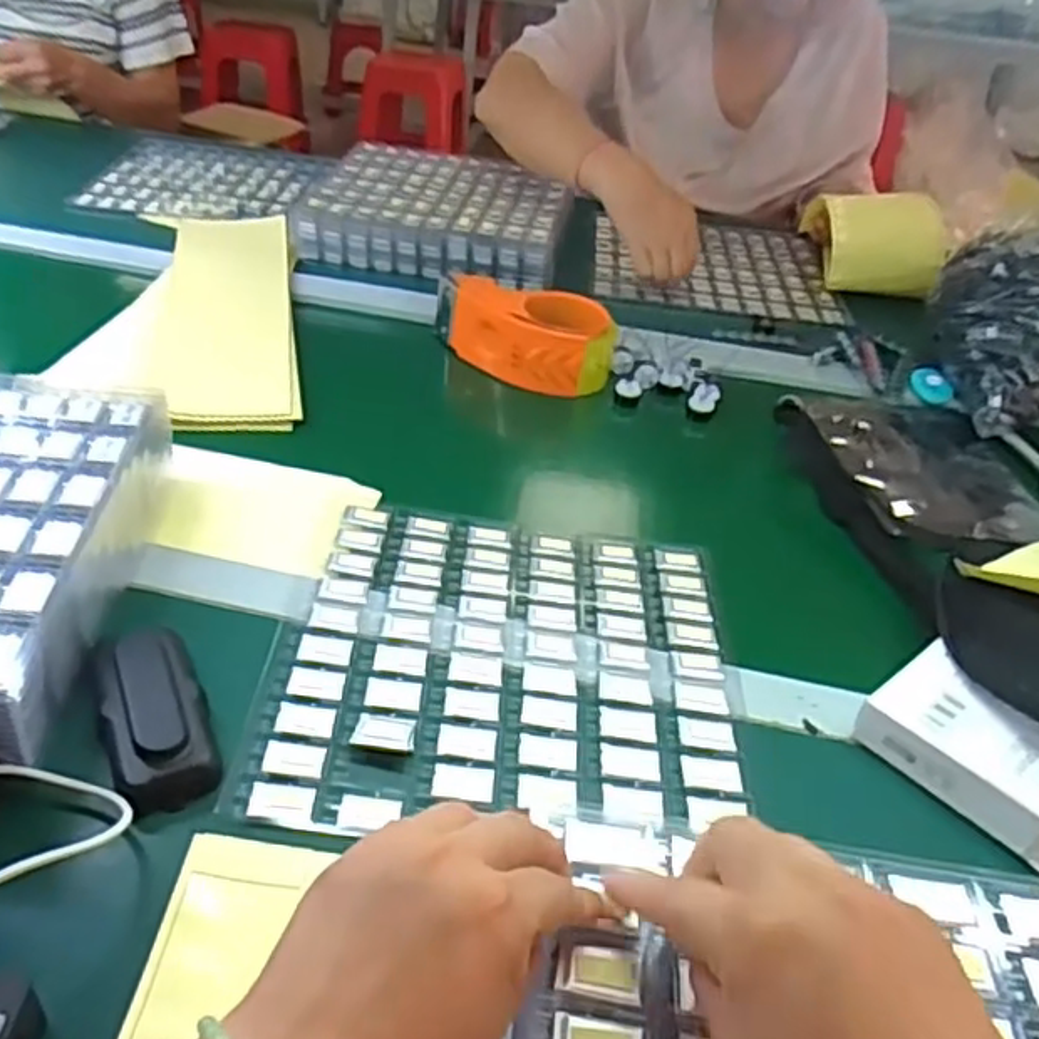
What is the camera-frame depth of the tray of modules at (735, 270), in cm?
104.8
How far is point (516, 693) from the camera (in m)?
0.535
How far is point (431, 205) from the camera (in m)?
1.003
